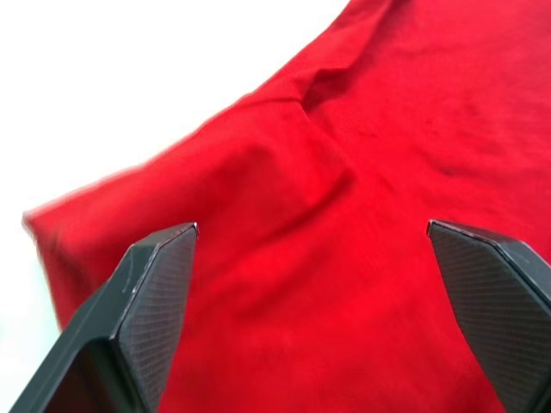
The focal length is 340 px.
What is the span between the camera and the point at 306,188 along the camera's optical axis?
0.494ft

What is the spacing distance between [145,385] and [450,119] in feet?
0.655

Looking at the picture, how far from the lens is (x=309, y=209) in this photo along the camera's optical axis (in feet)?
0.486

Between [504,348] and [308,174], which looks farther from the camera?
[308,174]

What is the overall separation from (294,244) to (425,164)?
3.49 inches

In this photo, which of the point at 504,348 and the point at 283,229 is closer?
the point at 504,348

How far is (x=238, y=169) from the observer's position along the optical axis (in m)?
0.147

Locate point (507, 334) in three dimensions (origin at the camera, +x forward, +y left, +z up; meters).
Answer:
(0.067, -0.046, -0.026)

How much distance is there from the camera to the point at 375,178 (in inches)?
6.58

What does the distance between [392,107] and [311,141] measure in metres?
0.068

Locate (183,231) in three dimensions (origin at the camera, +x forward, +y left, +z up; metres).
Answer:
(0.090, 0.024, -0.007)

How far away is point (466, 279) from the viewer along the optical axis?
8.1cm

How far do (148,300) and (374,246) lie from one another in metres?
0.106

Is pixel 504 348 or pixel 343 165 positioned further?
pixel 343 165

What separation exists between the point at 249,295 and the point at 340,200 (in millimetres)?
59

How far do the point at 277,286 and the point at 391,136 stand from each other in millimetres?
111

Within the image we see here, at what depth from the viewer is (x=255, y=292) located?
130mm

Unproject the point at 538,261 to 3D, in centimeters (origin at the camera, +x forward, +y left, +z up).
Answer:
(6.7, -5.2, -1.1)

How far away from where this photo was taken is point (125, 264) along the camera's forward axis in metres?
0.068

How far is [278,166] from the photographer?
15.2 cm

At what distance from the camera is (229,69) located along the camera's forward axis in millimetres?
233
